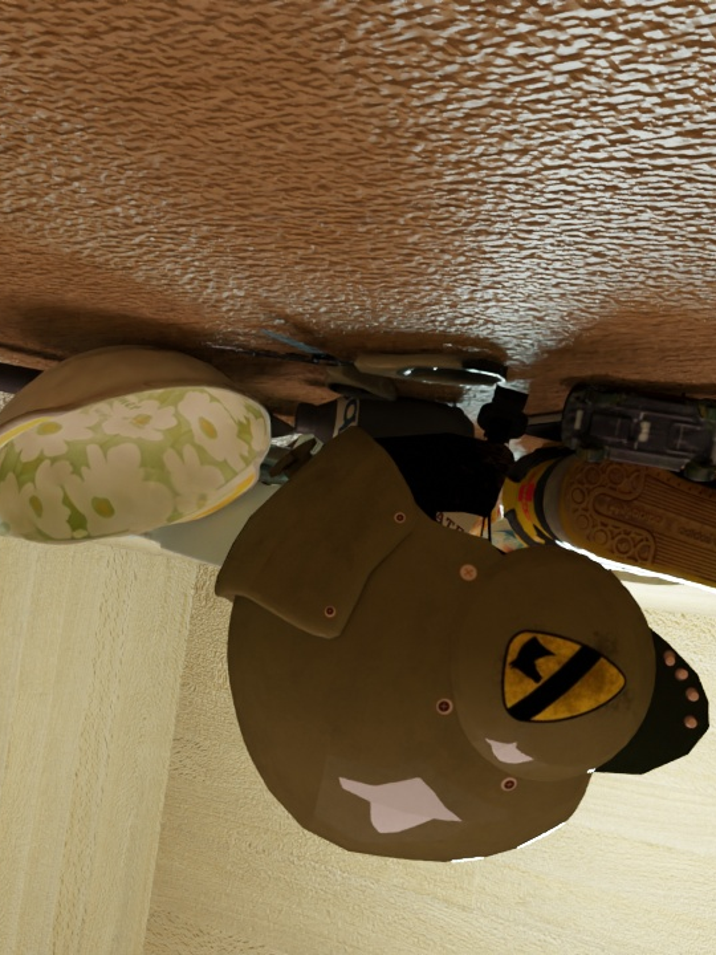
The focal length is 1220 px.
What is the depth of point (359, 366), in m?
0.671
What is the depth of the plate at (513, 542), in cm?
102.4
